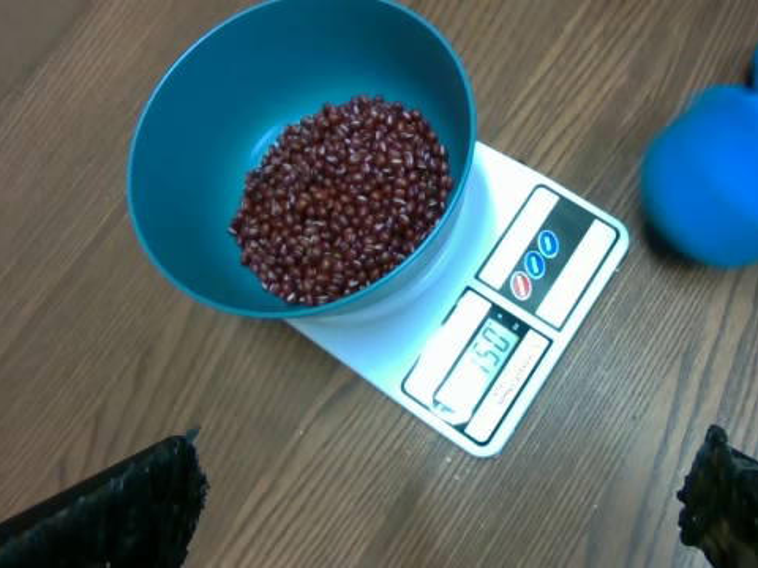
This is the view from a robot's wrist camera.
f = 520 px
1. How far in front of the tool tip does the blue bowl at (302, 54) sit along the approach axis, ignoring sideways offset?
23.9 centimetres
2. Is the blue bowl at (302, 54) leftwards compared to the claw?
yes
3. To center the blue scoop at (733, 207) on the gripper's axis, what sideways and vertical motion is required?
right by 13.1 centimetres; up by 0.0 centimetres
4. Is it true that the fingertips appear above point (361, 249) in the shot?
no
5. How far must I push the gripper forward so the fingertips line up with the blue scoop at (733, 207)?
15.9 centimetres
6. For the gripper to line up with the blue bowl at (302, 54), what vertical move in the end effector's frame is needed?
up by 6.3 centimetres
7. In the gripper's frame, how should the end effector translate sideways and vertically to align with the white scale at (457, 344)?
right by 0.2 centimetres; down by 7.9 centimetres
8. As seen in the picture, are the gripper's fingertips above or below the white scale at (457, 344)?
below
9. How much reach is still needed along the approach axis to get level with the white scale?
16.5 centimetres
